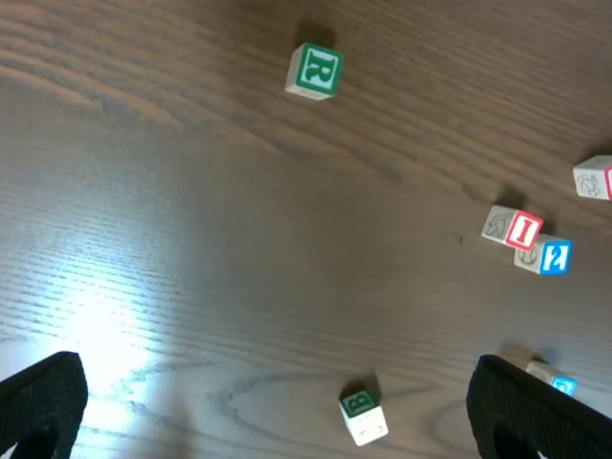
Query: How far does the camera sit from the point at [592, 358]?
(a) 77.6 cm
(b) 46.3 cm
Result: (b) 46.3 cm
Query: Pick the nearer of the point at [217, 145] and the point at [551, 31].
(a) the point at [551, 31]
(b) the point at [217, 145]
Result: (b) the point at [217, 145]
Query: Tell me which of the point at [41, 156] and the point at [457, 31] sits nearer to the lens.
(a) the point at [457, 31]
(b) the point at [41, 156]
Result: (b) the point at [41, 156]
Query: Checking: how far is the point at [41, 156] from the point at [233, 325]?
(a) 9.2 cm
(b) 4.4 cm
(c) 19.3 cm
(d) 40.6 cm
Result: (c) 19.3 cm
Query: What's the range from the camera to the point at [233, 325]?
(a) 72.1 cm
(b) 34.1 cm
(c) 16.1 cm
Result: (b) 34.1 cm
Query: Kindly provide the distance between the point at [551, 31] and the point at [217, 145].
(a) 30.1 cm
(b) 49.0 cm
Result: (a) 30.1 cm
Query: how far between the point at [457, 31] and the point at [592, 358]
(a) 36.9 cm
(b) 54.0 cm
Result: (a) 36.9 cm
